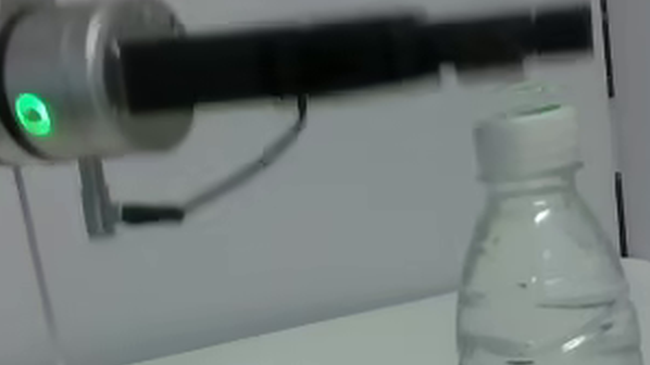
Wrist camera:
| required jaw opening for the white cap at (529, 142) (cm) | 2.0 |
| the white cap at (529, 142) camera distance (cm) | 39.6 |
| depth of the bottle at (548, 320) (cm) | 40.4 |
